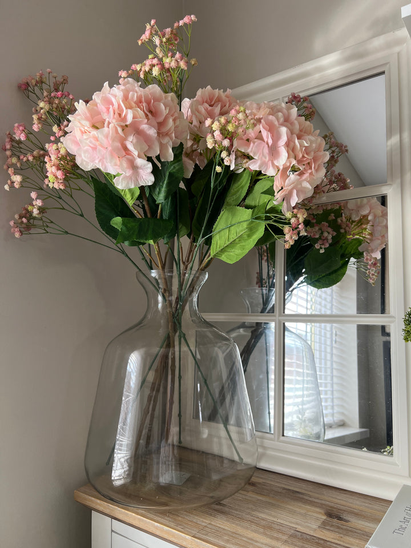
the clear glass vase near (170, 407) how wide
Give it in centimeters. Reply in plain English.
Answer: The clear glass vase near (170, 407) is roughly 23.0cm across.
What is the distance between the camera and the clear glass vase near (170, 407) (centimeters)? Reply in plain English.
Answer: In this image, the depth of the clear glass vase near (170, 407) is roughly 95.5cm.
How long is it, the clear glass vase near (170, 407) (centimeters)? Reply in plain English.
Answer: The real-world length of the clear glass vase near (170, 407) comes to approximately 35.0cm.
